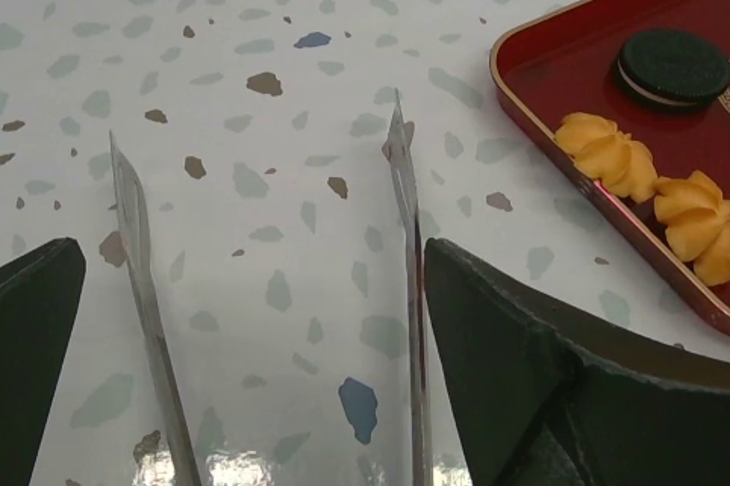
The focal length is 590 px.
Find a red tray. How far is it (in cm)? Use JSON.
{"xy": [552, 65], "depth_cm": 28.9}
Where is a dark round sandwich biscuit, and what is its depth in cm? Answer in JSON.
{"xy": [673, 68], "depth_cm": 26.5}
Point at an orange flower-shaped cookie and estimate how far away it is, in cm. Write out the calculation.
Pixel: (605, 153)
Opposite edges: (564, 121), (654, 190)
Size in the image = √((654 − 564)² + (190 − 121)²) = 113 px
Actual size ≈ 4.2 cm
Depth = focal length × actual size / size in the image = 590 × 4.2 / 113 = 21.9 cm
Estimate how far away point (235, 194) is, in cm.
25.8
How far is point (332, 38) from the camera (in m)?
0.312
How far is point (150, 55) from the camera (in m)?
0.313
